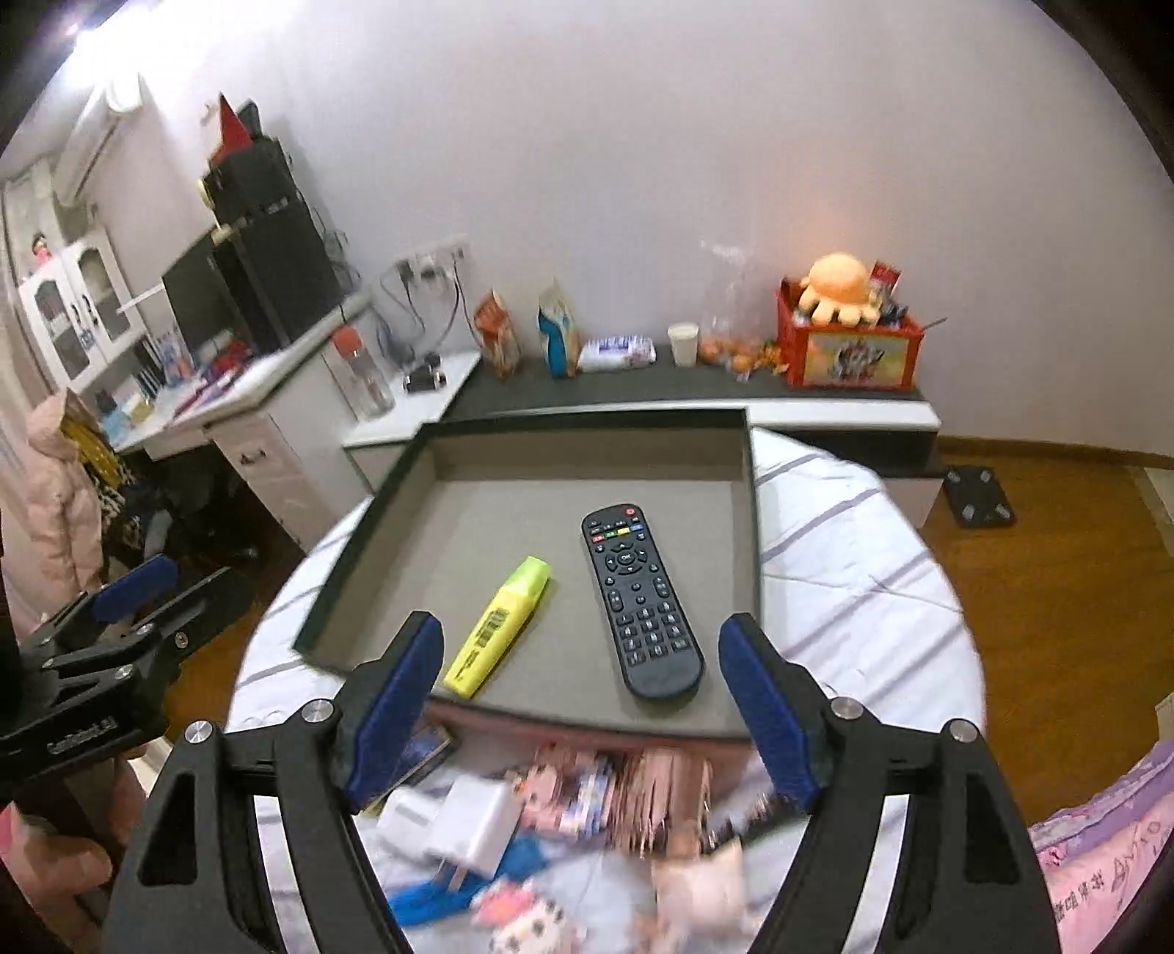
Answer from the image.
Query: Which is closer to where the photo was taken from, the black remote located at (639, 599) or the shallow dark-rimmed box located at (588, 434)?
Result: The black remote.
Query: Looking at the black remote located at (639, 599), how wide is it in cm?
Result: 4.4 cm.
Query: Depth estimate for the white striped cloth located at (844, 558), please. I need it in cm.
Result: 27.0 cm.
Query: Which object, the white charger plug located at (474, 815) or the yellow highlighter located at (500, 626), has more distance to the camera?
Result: The yellow highlighter.
